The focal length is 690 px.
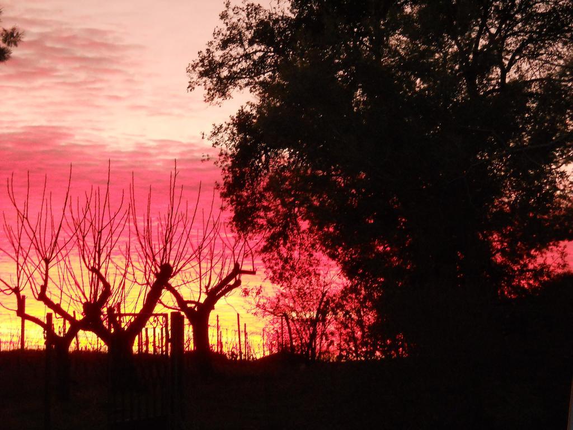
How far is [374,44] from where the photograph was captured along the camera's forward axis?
58.9 feet

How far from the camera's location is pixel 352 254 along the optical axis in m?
17.0

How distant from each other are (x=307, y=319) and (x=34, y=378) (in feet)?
24.6

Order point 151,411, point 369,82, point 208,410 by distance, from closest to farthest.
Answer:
1. point 151,411
2. point 208,410
3. point 369,82

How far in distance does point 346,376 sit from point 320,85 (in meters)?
8.43

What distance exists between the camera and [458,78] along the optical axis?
658 inches

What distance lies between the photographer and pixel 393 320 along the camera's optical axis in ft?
36.6

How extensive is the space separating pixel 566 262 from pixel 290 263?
26.1 feet

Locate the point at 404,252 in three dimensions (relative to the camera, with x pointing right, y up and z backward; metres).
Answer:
(2.73, -0.88, -16.11)

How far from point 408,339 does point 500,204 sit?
6.44 metres

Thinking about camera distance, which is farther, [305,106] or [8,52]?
[305,106]

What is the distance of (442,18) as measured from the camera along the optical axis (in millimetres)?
17453

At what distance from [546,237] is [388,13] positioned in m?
6.93

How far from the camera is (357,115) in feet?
55.4

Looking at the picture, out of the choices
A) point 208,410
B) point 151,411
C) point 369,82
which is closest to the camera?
point 151,411

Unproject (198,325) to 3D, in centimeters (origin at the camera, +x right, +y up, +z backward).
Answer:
(-226, -282, -1781)

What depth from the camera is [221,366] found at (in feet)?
64.5

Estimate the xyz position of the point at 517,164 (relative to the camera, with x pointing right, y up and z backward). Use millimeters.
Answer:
(5178, 1123, -15578)

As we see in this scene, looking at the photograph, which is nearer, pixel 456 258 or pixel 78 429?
pixel 78 429

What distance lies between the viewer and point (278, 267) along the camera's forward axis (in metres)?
21.0

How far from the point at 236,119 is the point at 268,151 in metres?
1.58

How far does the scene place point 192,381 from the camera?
17.3 m

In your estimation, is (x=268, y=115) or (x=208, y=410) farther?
(x=268, y=115)
